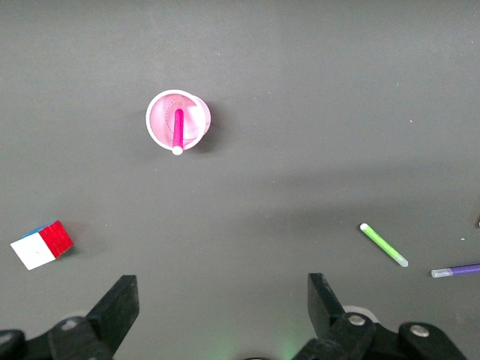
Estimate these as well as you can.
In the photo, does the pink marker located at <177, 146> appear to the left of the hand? Yep.
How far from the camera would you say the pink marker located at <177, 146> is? 0.424 m.
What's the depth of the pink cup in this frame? 0.473 m.
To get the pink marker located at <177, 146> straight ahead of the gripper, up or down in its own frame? Up.
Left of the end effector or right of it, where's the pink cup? Left.
